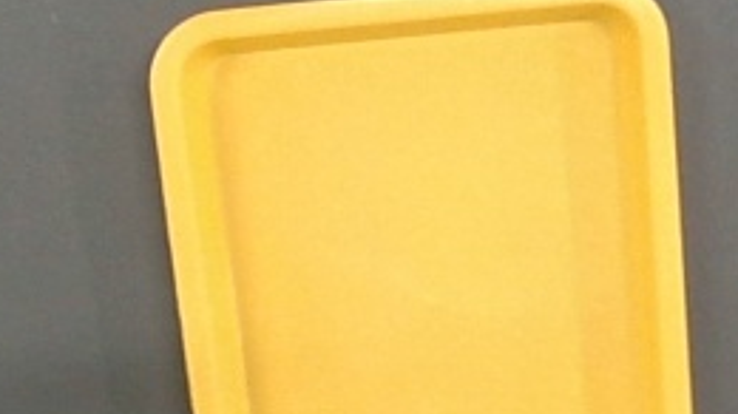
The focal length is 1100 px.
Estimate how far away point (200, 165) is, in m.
0.571
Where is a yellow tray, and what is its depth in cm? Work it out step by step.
Pixel: (421, 182)
Edge pixels: (184, 323), (678, 274)
Span in pixels = √((678 - 184)² + (323 - 274)²) = 496 px
True span ≈ 26.2 cm
Depth = focal length · true span / span in pixels = 1100 · 26.2 / 496 = 58.1 cm
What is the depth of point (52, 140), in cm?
58.5
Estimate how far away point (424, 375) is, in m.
0.613
